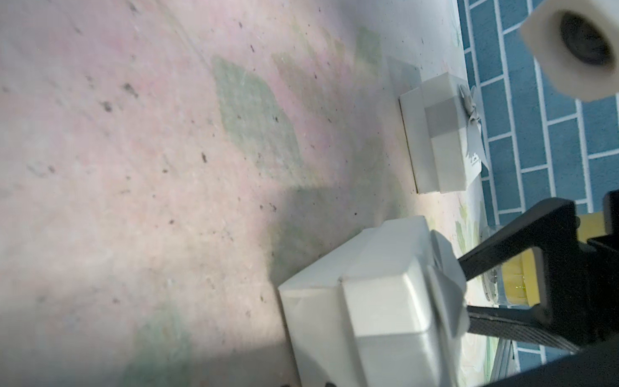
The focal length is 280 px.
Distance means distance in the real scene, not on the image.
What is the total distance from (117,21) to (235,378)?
0.303 feet

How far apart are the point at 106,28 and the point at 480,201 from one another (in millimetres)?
488

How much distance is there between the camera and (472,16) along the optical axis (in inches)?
20.65

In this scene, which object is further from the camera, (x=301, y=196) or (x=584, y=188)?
(x=584, y=188)

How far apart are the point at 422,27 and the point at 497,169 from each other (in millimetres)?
330

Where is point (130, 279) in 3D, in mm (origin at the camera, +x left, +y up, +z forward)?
(41, -19, 63)

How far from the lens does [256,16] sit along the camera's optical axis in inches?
4.42

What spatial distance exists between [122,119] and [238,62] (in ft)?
0.148

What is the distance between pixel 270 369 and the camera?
0.284 ft

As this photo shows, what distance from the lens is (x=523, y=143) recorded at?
487 millimetres

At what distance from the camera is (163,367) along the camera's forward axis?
0.208 ft

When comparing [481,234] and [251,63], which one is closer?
[251,63]

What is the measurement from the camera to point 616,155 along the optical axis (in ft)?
1.382

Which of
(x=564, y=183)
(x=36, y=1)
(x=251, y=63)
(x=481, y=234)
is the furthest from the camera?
(x=564, y=183)

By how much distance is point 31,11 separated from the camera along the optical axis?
0.201 ft

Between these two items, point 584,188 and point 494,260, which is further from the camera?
point 584,188

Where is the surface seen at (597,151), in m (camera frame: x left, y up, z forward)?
(-0.429, 0.055, 0.433)

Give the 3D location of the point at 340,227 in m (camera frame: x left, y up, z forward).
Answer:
(-0.015, -0.016, 0.132)

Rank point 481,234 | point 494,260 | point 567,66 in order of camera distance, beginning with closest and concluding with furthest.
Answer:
point 567,66 → point 494,260 → point 481,234

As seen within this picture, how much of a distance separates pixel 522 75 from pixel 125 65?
1.922 ft

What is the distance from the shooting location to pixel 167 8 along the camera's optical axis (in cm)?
8.5

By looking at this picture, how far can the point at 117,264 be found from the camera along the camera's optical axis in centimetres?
6.2

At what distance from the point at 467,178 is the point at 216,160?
0.596 ft
